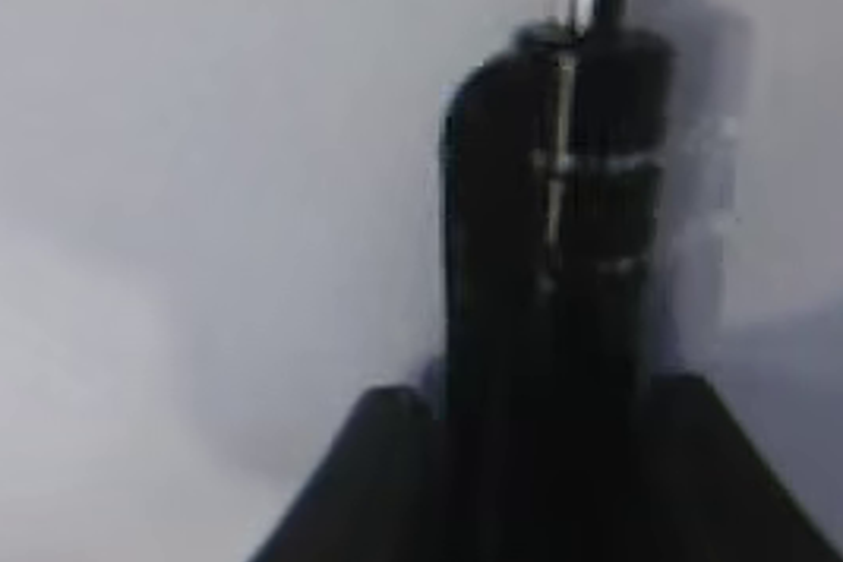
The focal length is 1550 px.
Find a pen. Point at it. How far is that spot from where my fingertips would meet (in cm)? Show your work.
Where the fingertips would meet: pixel (523, 432), depth ≈ 12.1 cm
Pen: pixel (550, 134), depth ≈ 10.6 cm
Forward = object depth - fingertip depth = 10.6 - 12.1 = -1.5 cm
Right of the fingertips ≈ 0.2 cm
Down from the fingertips ≈ -2.4 cm
Straight-line distance = sqrt(forward^2 + right^2 + down^2) = sqrt((-1.5)^2 + 0.2^2 + (-2.4)^2) = 2.8 cm
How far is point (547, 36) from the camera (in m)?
0.106
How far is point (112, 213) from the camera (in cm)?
12.2
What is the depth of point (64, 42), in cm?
11.9
